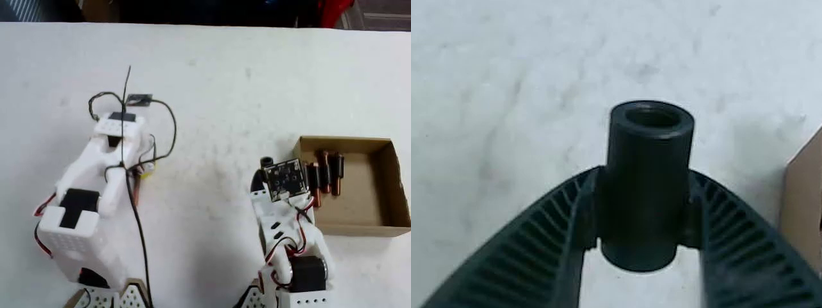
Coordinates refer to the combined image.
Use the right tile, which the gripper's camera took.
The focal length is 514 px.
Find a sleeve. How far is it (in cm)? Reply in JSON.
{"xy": [651, 157], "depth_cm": 11.2}
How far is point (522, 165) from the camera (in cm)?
22.9
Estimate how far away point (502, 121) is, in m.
0.24
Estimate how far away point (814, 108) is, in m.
0.28
